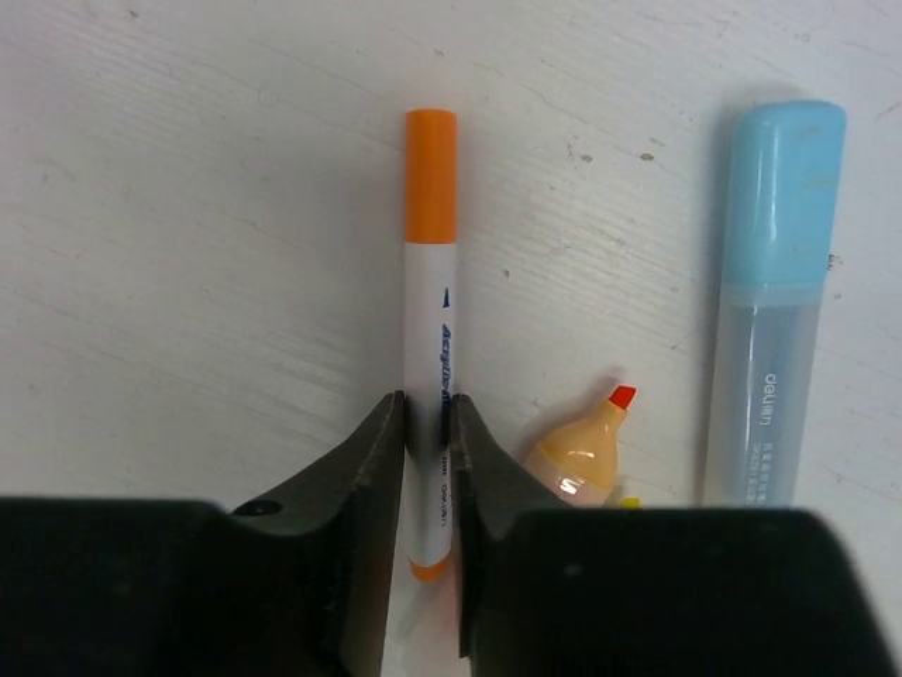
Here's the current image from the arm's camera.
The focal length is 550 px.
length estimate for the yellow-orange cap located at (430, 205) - 30 mm
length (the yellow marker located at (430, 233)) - 123 mm
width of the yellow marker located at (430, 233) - 12 mm
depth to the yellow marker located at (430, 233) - 130 mm
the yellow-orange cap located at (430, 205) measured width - 11 mm
